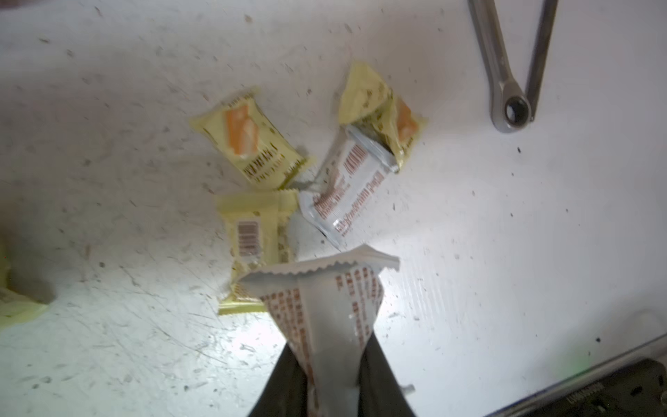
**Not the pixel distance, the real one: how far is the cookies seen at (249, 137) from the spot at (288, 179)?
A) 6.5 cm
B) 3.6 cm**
B) 3.6 cm

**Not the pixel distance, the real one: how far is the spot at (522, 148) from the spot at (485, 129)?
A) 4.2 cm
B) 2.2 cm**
A) 4.2 cm

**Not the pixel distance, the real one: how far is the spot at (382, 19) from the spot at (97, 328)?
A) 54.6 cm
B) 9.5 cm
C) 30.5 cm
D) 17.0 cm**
C) 30.5 cm

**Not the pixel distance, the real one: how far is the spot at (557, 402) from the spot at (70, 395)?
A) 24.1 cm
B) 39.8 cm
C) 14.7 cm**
B) 39.8 cm

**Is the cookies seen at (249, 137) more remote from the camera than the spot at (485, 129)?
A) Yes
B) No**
B) No

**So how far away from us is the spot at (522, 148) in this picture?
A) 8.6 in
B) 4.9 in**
A) 8.6 in

